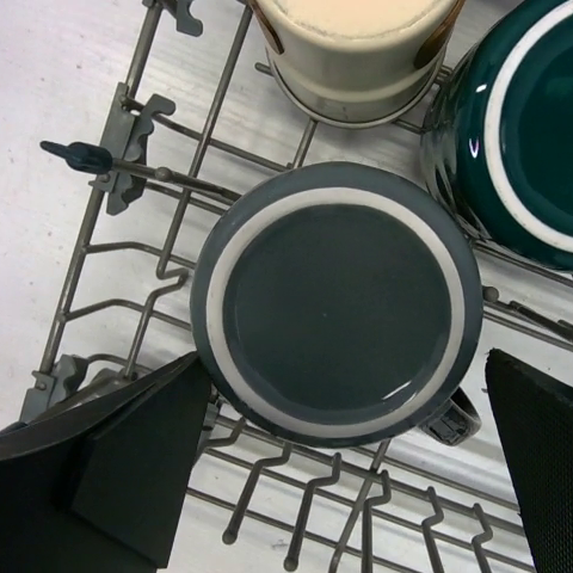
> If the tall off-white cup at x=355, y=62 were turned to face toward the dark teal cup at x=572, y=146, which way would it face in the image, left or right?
right
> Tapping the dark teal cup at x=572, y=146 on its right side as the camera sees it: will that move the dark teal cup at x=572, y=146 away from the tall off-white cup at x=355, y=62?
no
